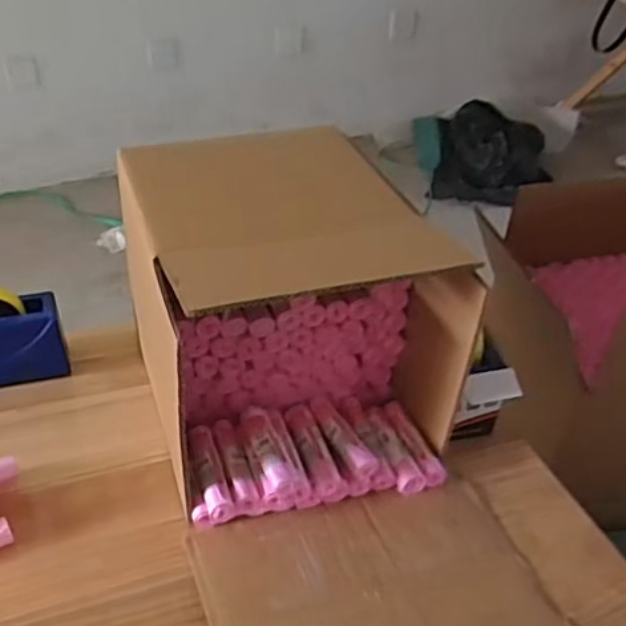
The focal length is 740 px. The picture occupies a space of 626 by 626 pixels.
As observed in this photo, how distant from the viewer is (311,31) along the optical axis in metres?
2.59

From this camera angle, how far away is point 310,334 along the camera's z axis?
0.83 meters

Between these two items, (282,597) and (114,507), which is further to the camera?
(114,507)

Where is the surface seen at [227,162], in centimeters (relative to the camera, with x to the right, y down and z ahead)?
(-10.8, -18.1, 95.4)

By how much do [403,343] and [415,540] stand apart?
0.778ft

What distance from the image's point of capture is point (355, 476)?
31.34 inches

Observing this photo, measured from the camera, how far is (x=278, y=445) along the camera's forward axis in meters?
0.79

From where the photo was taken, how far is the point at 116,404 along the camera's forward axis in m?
0.94

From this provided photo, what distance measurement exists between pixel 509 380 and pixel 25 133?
1.93 metres

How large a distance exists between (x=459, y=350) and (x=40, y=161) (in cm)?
192.6

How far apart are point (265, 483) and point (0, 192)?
76.51 inches

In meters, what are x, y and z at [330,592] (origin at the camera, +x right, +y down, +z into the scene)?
(0.018, 0.279, 0.717)

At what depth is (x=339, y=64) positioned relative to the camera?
2.67m

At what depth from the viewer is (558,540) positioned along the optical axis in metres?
0.80

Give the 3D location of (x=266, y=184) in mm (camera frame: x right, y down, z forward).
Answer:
(-60, -155, 957)

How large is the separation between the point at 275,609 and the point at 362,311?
338 mm

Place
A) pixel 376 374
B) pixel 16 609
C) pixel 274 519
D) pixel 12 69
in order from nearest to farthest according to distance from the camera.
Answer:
1. pixel 16 609
2. pixel 274 519
3. pixel 376 374
4. pixel 12 69

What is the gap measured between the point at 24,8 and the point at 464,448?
1.93m

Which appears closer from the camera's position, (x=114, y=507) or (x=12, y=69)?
(x=114, y=507)

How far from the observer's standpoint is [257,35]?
2534 millimetres

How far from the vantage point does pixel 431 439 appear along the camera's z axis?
33.84 inches

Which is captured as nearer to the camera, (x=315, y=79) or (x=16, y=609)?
(x=16, y=609)

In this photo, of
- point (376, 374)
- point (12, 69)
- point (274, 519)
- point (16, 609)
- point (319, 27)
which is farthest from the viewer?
point (319, 27)
